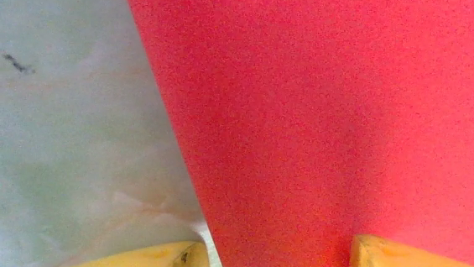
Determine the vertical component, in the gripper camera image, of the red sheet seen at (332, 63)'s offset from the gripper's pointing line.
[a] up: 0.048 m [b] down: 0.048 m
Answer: [a] up: 0.048 m
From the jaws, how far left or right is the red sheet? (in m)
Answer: right: 0.013 m
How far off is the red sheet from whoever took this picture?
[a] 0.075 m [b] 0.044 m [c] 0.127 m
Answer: [a] 0.075 m
